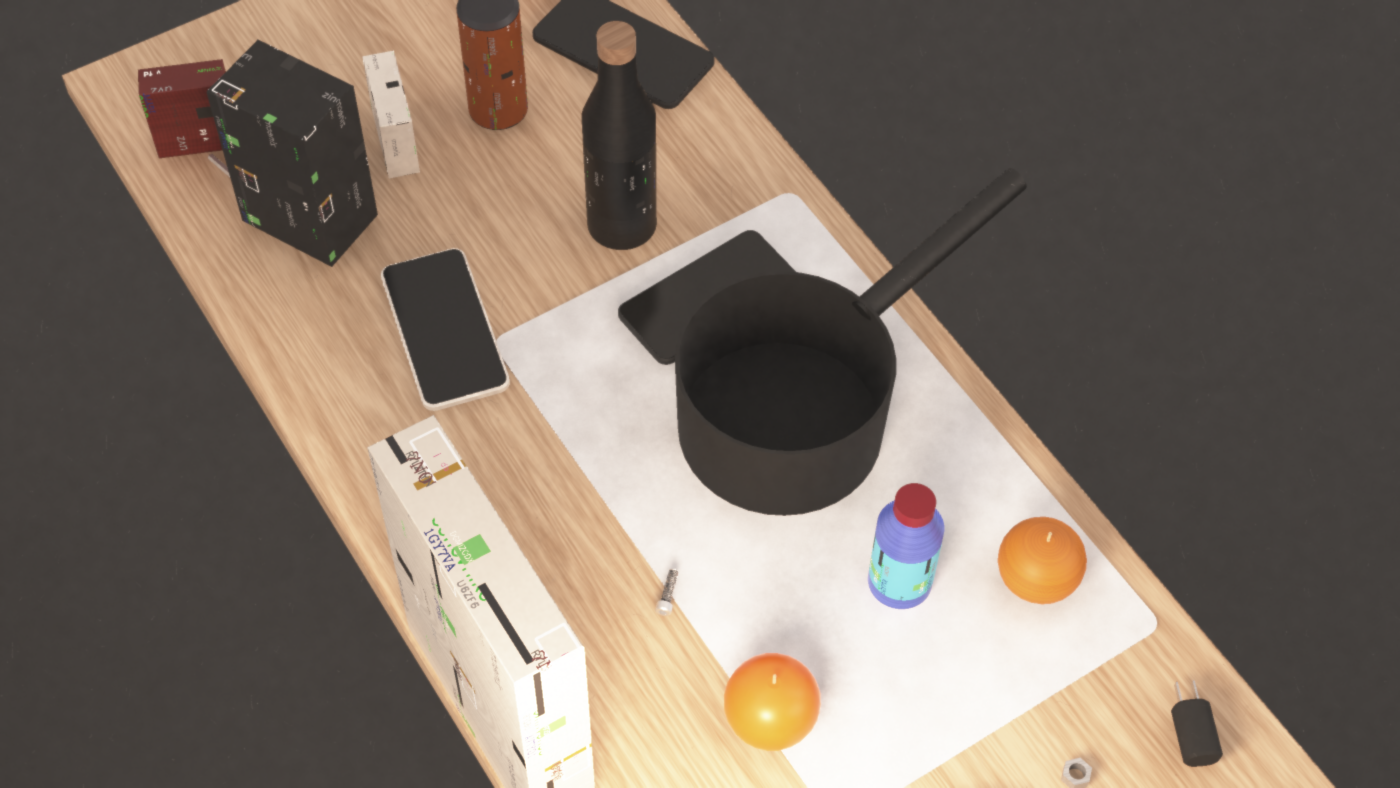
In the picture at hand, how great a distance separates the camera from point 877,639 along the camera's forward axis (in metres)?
1.56

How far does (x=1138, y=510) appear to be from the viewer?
105.84 inches

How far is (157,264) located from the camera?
2889 mm

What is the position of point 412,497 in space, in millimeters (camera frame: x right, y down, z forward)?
(-184, 66, 1323)

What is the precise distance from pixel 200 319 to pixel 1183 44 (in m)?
1.52

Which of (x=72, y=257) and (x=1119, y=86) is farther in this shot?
(x=1119, y=86)

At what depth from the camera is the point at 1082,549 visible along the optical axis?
1.54 meters

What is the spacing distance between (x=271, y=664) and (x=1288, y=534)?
1.30 meters

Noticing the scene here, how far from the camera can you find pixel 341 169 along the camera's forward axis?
5.521 ft

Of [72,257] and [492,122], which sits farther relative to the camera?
[72,257]

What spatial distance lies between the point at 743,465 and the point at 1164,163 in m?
1.63

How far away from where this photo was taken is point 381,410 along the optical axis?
1667 millimetres

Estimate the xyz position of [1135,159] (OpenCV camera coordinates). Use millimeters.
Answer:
(636, -342, 3016)

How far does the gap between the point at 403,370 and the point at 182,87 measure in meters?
0.31

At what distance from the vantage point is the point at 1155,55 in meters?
3.13

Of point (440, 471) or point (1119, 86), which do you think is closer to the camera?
point (440, 471)

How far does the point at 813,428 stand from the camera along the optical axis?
165.5cm

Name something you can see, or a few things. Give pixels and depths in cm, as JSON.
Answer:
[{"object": "box", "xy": [483, 614], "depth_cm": 127.7}]
